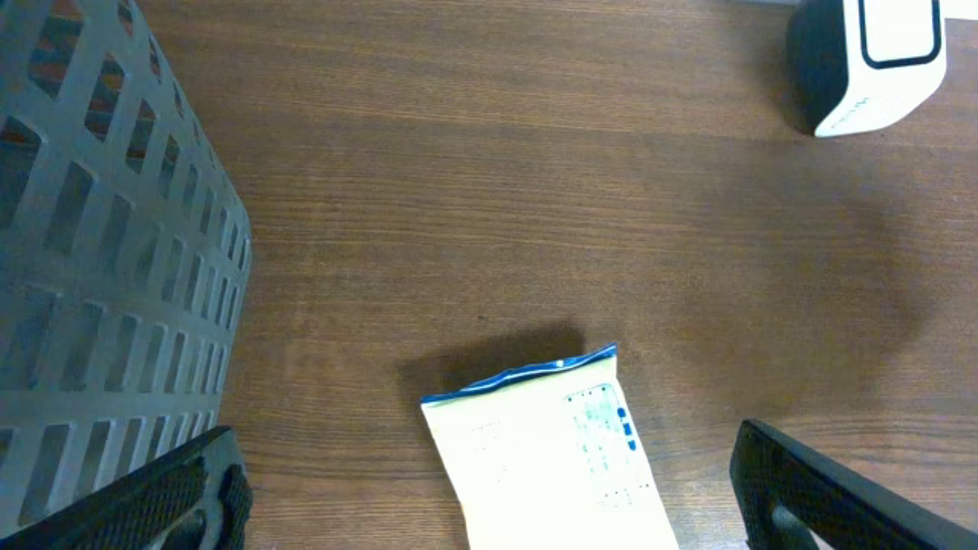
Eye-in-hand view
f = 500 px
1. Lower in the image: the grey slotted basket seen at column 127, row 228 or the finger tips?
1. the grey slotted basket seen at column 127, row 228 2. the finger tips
2.
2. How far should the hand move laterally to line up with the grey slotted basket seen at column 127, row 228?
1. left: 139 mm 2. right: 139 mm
1.
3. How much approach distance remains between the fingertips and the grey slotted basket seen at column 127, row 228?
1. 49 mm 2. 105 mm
2.
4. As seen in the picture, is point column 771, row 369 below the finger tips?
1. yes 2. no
2.
